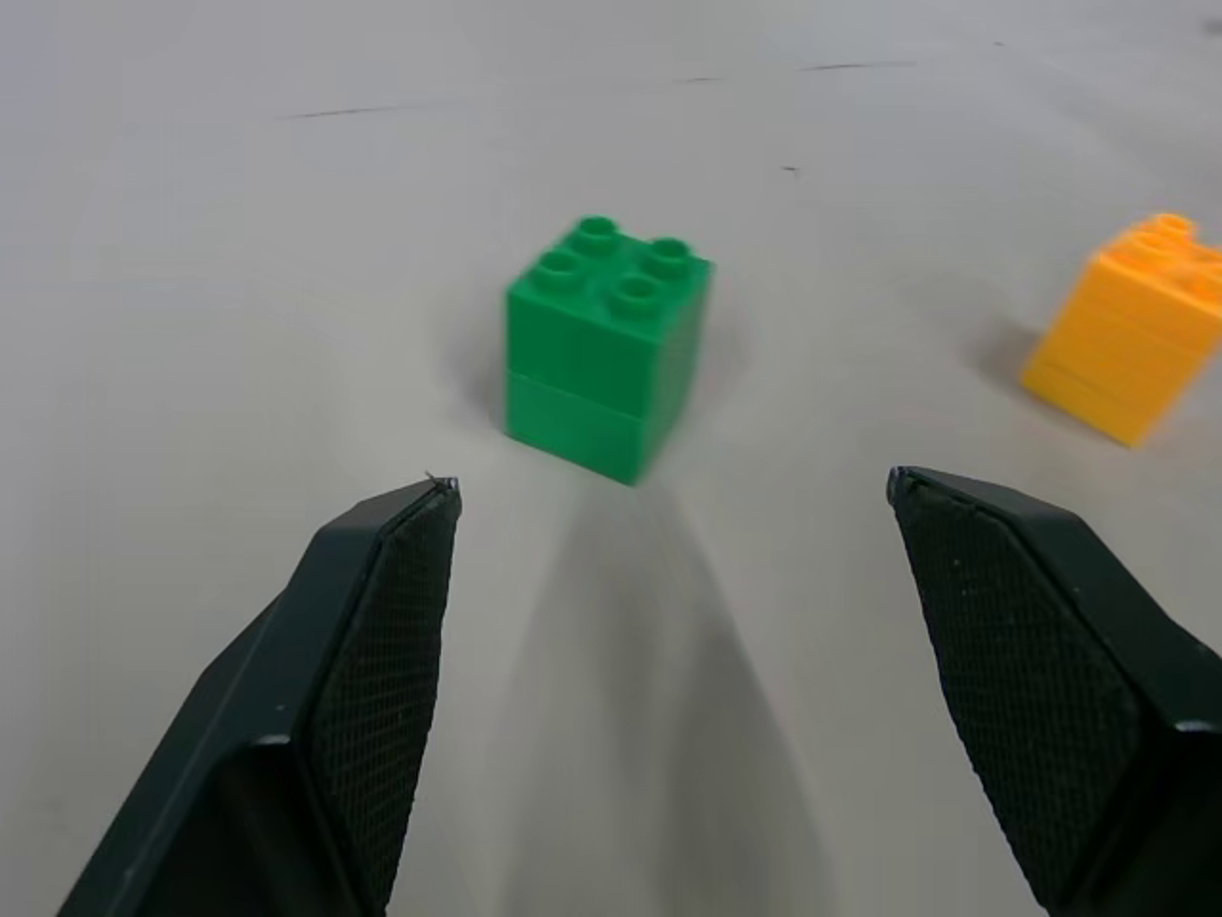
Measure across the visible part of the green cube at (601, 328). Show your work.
Actual size: about 4.7 cm
Edge pixels: (564, 456), (629, 235)
Apparent size = sqrt((629 - 564)^2 + (456 - 235)^2) = 230 px
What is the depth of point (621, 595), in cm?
14.0
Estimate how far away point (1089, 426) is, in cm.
18.5
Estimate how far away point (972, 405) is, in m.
0.19
